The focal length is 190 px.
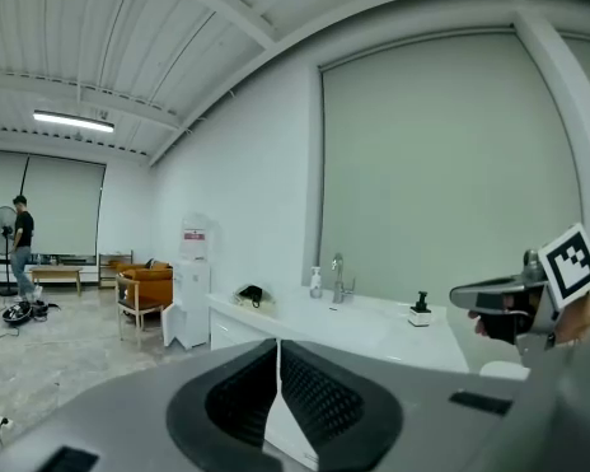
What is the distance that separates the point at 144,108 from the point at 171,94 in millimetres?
491

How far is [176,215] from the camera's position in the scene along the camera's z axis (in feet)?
8.354

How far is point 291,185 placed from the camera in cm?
126.6

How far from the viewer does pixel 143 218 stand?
11.881 ft

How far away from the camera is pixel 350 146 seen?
122.8cm

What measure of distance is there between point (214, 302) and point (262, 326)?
1.006ft

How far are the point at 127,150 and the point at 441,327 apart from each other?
5534 mm

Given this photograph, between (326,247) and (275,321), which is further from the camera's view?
(326,247)

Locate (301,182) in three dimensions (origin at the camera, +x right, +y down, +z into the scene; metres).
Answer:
(0.047, -0.344, 1.217)

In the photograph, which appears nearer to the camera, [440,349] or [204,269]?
[440,349]

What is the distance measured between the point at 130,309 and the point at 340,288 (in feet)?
5.980

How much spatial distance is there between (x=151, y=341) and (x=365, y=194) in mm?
2369

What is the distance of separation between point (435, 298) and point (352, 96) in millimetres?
1424

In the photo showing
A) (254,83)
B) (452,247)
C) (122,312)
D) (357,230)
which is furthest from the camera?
(122,312)

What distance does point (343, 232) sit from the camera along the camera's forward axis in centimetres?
120.6

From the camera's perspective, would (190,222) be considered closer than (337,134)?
No

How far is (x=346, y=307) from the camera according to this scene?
909 millimetres

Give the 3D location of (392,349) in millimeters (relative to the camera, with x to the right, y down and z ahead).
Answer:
(291, 327, 485)

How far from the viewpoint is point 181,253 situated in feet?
5.474

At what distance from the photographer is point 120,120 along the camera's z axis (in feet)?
7.135

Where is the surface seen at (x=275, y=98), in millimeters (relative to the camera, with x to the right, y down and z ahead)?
(-151, -1186, 1460)

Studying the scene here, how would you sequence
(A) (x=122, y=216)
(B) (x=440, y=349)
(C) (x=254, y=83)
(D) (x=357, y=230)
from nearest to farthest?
1. (B) (x=440, y=349)
2. (D) (x=357, y=230)
3. (C) (x=254, y=83)
4. (A) (x=122, y=216)

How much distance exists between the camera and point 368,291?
1.071 metres
